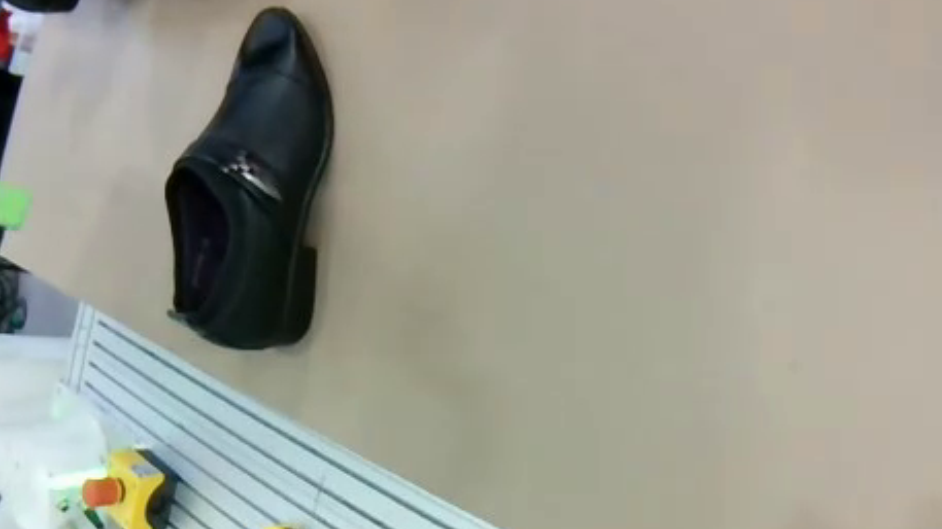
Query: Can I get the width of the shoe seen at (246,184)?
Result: ~106 millimeters
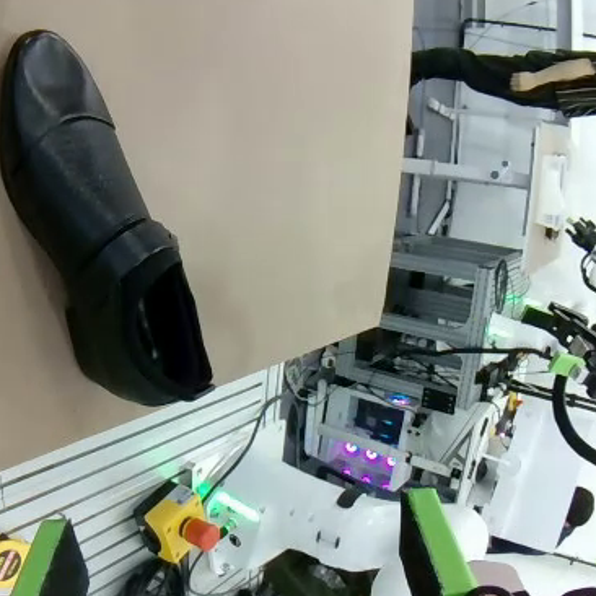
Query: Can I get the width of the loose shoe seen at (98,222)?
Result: ~75 millimeters
